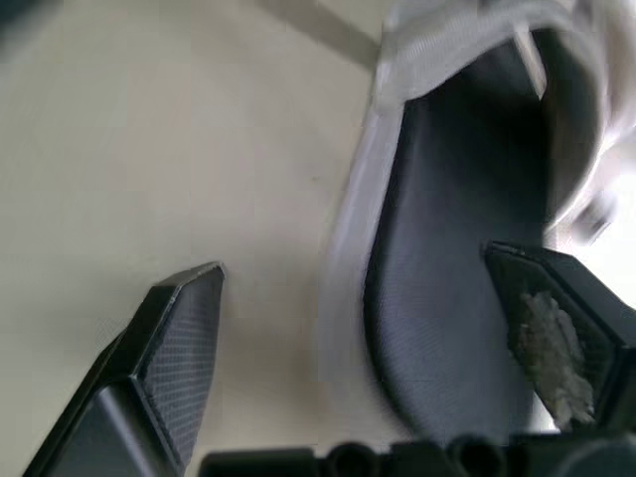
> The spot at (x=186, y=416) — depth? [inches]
about 3.0 inches
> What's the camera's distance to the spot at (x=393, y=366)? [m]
about 0.107 metres
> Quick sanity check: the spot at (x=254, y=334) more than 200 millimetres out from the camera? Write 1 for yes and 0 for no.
0
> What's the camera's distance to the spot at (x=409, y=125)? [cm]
about 13.8 centimetres
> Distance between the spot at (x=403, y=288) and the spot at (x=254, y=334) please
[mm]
about 46 millimetres
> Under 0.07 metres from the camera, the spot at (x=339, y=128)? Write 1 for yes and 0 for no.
0
